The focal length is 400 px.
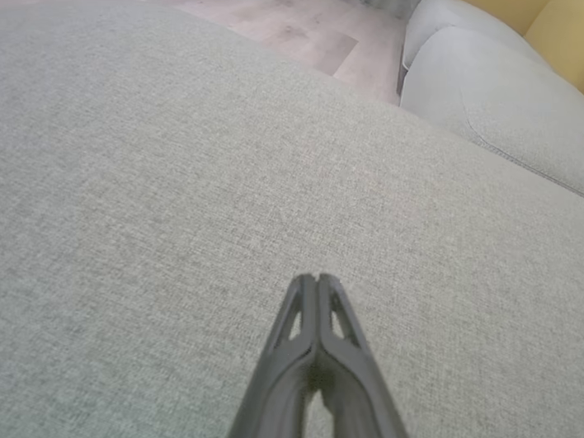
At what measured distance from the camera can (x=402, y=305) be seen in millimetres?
178

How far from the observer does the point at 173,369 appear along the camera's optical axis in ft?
0.432

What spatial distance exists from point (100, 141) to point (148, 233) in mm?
64

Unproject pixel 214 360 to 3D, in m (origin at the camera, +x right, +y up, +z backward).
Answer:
(-0.027, -0.049, -0.137)

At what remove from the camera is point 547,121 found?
673mm

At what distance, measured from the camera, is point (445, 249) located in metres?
0.220

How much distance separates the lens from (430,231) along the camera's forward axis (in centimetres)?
22.8

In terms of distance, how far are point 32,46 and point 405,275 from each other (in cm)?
26.0

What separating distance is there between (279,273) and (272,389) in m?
0.105

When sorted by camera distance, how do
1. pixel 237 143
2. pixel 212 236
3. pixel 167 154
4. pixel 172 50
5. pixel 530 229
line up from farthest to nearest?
1. pixel 172 50
2. pixel 530 229
3. pixel 237 143
4. pixel 167 154
5. pixel 212 236

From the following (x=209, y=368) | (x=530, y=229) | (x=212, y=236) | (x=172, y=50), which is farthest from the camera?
(x=172, y=50)

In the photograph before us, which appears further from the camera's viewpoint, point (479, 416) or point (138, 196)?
point (138, 196)

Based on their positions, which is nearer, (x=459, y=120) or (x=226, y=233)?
(x=226, y=233)

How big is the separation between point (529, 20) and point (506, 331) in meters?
2.810

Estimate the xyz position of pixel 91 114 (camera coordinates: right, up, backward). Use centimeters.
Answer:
(-10.3, 5.3, -21.6)

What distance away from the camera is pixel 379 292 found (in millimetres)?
181

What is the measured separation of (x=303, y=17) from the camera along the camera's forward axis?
85.45 inches

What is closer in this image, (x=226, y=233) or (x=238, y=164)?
(x=226, y=233)

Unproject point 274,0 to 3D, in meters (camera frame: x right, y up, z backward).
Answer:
(-0.090, 1.146, -2.215)

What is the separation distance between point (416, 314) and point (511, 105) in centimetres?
65.1

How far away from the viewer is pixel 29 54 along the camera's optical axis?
0.817 feet

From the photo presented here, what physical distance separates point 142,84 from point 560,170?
1.909 feet

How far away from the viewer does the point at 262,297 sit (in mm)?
161
